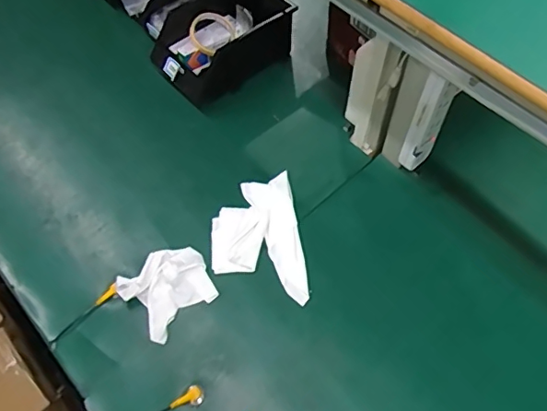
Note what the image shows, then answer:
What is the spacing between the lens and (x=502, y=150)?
84.3 cm

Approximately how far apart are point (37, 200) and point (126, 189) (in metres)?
0.149

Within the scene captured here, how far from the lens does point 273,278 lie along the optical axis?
80.3cm

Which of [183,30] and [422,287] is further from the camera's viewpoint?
[183,30]

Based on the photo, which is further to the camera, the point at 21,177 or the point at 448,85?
the point at 21,177

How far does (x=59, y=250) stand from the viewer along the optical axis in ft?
2.782

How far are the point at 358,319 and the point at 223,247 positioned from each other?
232mm

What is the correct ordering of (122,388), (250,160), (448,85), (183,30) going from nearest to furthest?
(448,85), (122,388), (250,160), (183,30)

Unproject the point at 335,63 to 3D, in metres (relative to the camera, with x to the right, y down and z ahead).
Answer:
(0.130, -0.297, 1.038)

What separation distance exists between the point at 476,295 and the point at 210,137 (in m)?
0.523

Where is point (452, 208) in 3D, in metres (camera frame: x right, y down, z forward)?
(0.298, 0.004, 0.841)

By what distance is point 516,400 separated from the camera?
71.1 cm

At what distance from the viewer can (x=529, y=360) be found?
73.0 cm

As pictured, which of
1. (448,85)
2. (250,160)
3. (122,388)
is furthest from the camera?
(250,160)

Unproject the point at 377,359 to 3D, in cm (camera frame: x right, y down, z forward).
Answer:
(14.9, 21.6, 74.9)

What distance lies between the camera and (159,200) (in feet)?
2.881

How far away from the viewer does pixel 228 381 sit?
74.2 cm

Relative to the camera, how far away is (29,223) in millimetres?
870

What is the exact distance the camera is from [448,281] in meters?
0.783

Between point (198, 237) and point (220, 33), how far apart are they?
0.444 m

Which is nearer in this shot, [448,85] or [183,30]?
[448,85]

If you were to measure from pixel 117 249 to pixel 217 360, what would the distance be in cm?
24.0

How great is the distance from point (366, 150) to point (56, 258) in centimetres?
54.3
